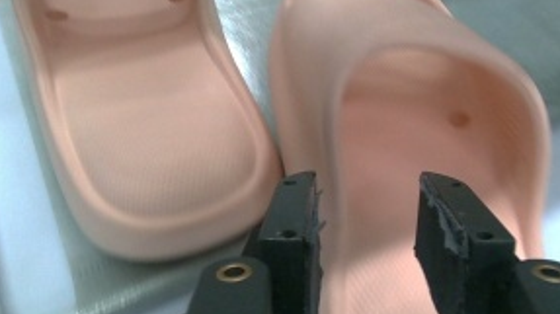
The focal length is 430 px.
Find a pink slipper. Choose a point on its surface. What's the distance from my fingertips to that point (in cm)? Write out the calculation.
Where the fingertips would meet: at (379, 222), depth ≈ 11.2 cm
Pink slipper: at (160, 151), depth ≈ 16.6 cm
Ahead = object depth - fingertip depth = 16.6 - 11.2 = 5.4 cm
Right of the fingertips ≈ -8.1 cm
Down from the fingertips ≈ -2.7 cm
Distance = √(ahead² + right² + down²) = √(5.4² + (-8.1)² + (-2.7)²) = 10.1 cm
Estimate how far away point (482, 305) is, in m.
0.083
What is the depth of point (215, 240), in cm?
16.5
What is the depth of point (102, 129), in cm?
17.1
